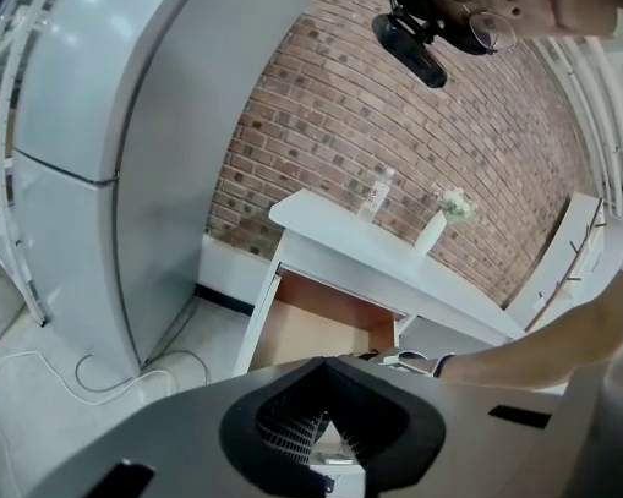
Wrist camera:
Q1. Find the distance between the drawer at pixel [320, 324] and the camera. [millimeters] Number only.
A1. 404

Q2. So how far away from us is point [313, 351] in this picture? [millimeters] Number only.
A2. 357

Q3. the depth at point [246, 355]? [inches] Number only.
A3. 9.1

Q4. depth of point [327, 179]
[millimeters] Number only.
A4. 753

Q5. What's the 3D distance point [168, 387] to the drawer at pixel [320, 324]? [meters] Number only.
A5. 0.636

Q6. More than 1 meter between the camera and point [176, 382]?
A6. no

